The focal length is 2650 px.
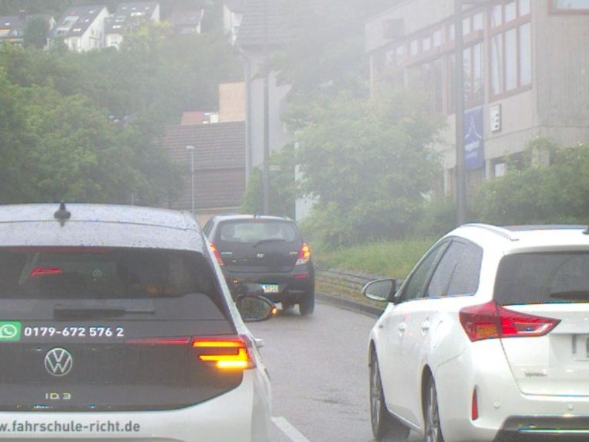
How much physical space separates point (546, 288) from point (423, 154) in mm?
40020

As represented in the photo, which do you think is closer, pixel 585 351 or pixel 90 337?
pixel 90 337

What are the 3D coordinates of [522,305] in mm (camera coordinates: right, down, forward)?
(1209, 446, 14116)

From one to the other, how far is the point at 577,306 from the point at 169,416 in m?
4.25

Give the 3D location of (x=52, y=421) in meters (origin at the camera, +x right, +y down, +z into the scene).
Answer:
(-0.92, 0.76, 10.01)

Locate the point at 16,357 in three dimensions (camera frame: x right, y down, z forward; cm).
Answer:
(-105, 51, 998)

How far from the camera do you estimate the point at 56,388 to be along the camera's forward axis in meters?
10.1

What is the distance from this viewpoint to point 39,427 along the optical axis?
394 inches

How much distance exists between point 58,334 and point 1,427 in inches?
16.3

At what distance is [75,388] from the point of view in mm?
10075

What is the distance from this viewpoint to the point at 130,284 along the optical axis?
1015cm

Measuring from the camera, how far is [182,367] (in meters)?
10.1

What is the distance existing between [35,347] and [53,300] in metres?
0.19

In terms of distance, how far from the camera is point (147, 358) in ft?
33.1

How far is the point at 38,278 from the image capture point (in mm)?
10151

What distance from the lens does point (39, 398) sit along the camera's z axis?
10.0m

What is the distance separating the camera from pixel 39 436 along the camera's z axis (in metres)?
9.98

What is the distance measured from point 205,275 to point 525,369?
3.92 m

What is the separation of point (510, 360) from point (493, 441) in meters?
0.48
